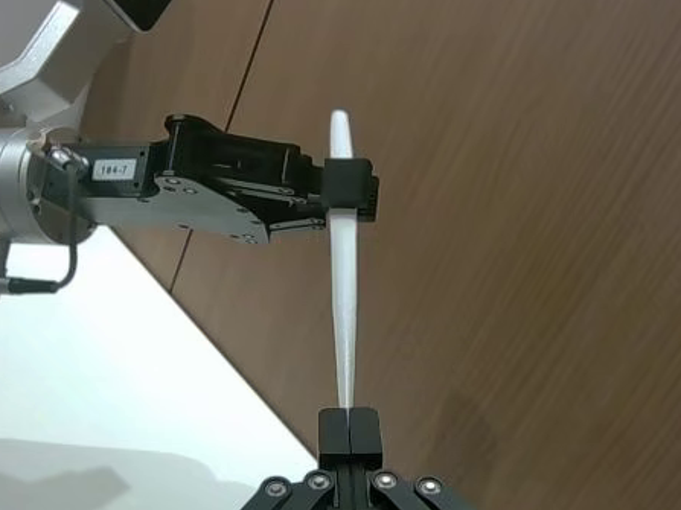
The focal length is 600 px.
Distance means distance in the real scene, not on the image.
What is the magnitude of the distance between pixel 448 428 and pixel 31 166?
1.194 feet

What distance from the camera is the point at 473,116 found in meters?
0.47

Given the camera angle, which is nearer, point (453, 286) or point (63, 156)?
point (63, 156)

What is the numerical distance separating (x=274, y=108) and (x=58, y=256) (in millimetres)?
313

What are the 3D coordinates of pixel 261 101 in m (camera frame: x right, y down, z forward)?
(-0.084, -0.162, 0.640)

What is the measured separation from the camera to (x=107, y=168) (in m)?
0.25

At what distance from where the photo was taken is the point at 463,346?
47.5cm

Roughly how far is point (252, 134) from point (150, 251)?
0.23 meters

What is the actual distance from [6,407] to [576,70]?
0.50 m

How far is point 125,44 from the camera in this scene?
2.713 ft

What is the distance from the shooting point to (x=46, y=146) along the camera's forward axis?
0.852 ft

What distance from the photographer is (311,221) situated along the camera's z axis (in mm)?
280

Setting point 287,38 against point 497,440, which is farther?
point 287,38

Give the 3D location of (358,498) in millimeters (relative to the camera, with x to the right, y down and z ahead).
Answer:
(5, 61, 147)

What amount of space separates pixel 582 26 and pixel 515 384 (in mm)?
253

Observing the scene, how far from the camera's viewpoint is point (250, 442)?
55.2 centimetres

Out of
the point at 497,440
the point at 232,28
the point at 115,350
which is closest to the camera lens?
the point at 497,440

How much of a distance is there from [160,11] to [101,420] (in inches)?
13.36

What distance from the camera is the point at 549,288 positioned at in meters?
0.43

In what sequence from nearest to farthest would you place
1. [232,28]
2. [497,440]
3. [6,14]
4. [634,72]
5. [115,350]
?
[634,72] < [497,440] < [115,350] < [232,28] < [6,14]

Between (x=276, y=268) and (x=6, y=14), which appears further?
(x=6, y=14)

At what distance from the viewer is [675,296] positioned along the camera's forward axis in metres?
0.38

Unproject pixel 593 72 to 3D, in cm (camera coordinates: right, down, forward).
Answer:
(16.8, -12.2, 41.4)
